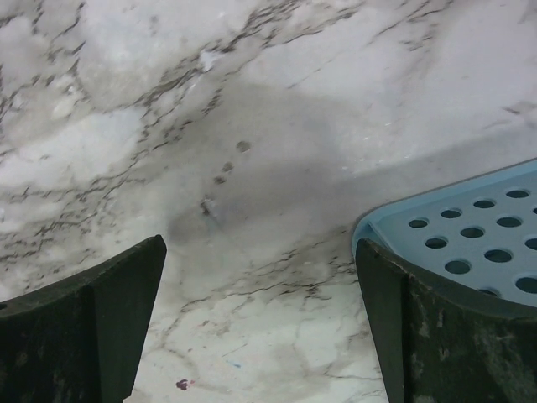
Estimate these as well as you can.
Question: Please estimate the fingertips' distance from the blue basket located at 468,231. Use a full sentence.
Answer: The blue basket located at 468,231 sits 8.9 centimetres from the gripper's fingertips.

